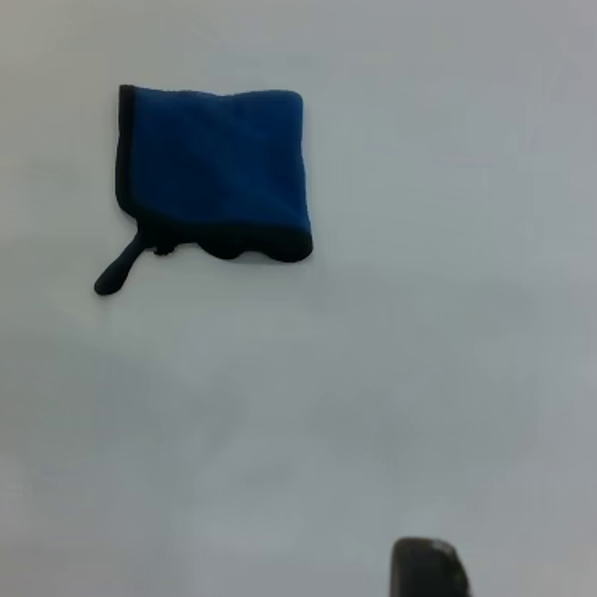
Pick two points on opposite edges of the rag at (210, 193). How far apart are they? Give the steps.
True span ~ 11.1 cm
Opposite edges: (115, 190), (304, 196)
Apparent span = sqrt((304 - 115)**2 + (196 - 190)**2) = 189 px
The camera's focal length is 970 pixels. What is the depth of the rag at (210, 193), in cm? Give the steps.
Depth = focal length * true span / apparent span = 970 * 11.1 / 189 = 57.0 cm
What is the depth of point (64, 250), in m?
0.555
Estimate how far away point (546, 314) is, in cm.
54.9
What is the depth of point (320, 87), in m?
0.616
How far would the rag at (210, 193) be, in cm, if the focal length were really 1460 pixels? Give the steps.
Depth = focal length * true span / apparent span = 1460 * 11.1 / 189 = 85.7 cm
